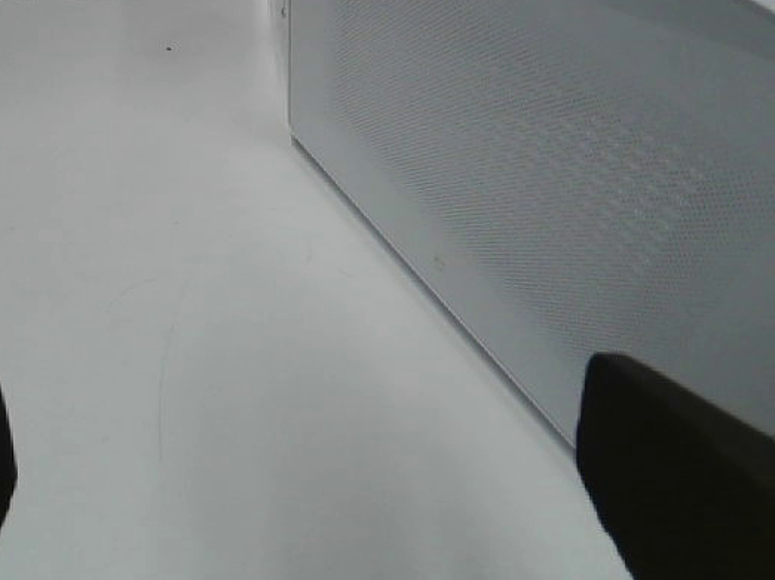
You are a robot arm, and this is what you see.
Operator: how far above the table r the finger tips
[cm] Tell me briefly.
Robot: To bring its tips level with the table, the hand must descend 25cm.
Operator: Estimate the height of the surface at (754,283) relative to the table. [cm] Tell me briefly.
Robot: Relative to the table, the height of the surface at (754,283) is 16cm.
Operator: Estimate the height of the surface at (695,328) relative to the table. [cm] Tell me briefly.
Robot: Relative to the table, the height of the surface at (695,328) is 13cm.
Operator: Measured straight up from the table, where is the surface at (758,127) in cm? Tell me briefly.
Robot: The surface at (758,127) is 21cm above the table.
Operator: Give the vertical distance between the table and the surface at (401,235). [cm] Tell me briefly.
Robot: Measured up from the table, the surface at (401,235) is at 2cm.
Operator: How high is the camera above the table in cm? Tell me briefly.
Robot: The camera is 36cm above the table.
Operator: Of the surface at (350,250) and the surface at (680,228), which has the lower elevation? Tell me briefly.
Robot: The one that's lower is the surface at (350,250).
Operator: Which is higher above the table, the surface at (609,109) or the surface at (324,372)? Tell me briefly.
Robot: The one that's higher is the surface at (609,109).
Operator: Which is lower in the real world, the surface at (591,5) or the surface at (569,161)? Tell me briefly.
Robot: Of the surface at (591,5) and the surface at (569,161), the surface at (569,161) is lower.
